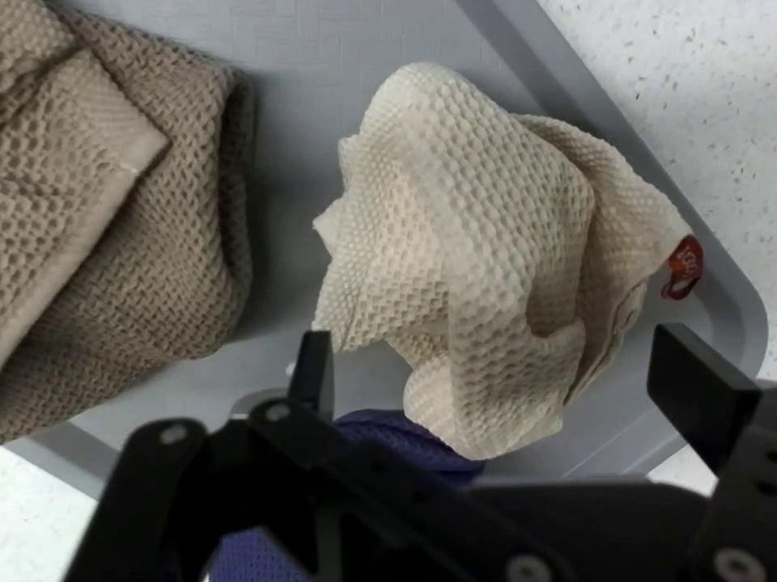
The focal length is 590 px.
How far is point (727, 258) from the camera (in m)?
0.277
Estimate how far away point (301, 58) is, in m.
0.238
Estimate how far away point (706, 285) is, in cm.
28.9
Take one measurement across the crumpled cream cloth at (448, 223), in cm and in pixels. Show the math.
True span ≈ 13.8 cm
Endpoints: (354, 134), (602, 369)
Apparent span = √((602 − 354)² + (369 − 134)²) = 342 px
